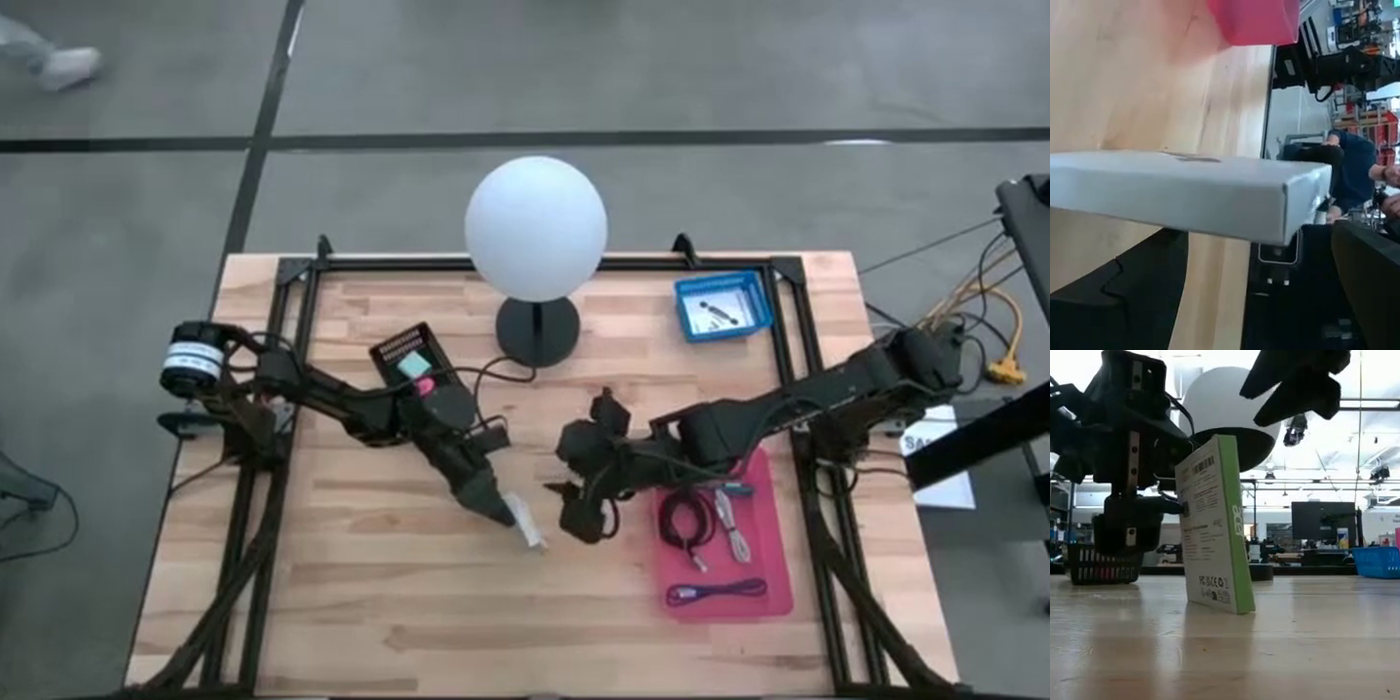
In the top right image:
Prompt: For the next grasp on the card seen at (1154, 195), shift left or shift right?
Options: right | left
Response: left

